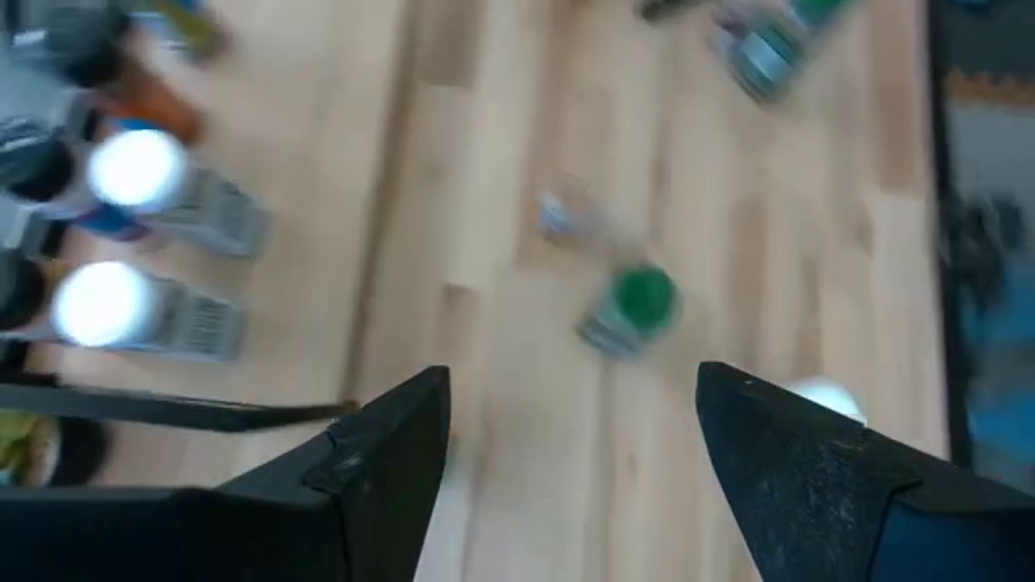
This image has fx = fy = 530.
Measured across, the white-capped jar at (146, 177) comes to 4.6 centimetres.
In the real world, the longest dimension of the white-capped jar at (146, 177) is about 11.0 centimetres.
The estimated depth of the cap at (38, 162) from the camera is 27.8 centimetres.
